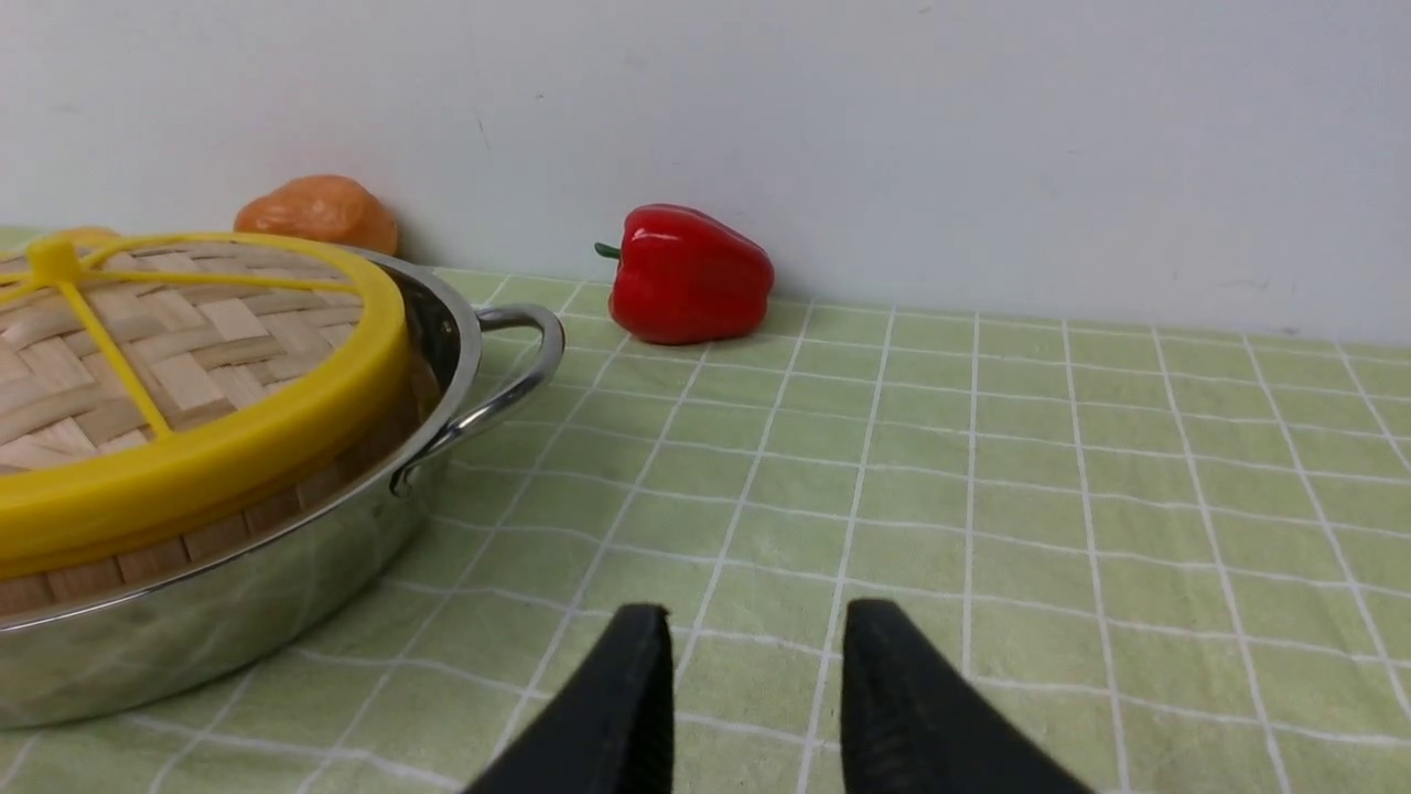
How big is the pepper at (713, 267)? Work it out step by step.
Actual size ≈ 8.7 cm
Edge pixels: (615, 282), (768, 260)
Apparent size = √((768 - 615)² + (282 - 260)²) = 155 px
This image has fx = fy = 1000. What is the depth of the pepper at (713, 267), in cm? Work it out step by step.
Depth = focal length · actual size / apparent size = 1000 · 8.7 / 155 = 56.1 cm
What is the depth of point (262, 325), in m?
0.368
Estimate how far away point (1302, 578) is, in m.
0.392
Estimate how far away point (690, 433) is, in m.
0.483
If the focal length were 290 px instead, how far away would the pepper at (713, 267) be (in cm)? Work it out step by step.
Depth = focal length · actual size / apparent size = 290 · 8.7 / 155 = 16.3 cm
